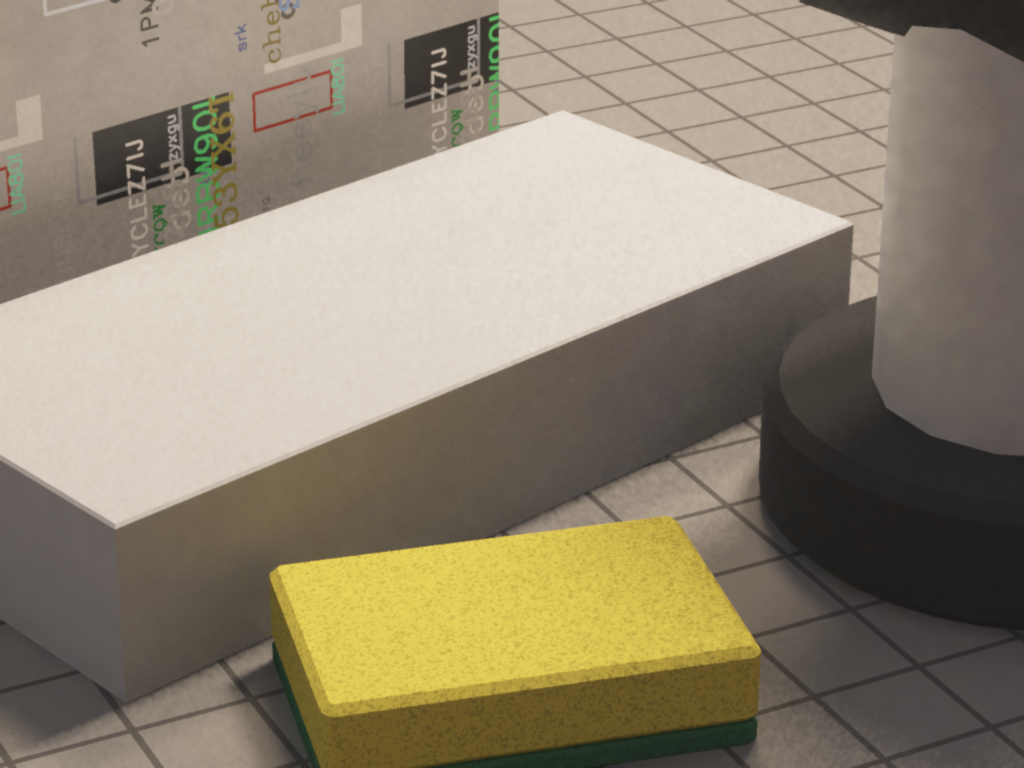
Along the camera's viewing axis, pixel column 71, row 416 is 71.4 cm out.
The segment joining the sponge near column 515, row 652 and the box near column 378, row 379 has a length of 10.1 cm.
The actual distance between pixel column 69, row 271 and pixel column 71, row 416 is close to 12.5 cm.
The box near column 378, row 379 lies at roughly 73.3 cm from the camera.
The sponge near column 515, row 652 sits 66.0 cm from the camera.
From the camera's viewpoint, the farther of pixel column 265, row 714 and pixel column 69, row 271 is pixel column 69, row 271.
